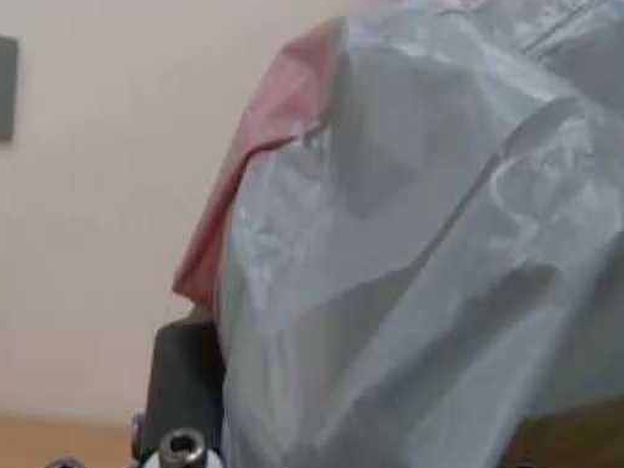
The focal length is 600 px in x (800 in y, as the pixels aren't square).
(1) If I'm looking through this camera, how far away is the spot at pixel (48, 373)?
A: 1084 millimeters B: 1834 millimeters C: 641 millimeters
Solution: C
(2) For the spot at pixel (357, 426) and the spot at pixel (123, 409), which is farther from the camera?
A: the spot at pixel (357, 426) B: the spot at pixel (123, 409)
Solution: B
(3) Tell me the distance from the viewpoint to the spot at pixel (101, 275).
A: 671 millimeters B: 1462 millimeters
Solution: A
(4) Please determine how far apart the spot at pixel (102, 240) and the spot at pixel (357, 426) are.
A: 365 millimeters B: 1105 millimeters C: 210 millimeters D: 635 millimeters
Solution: D
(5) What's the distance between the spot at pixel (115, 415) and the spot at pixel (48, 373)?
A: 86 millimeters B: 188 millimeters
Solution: A
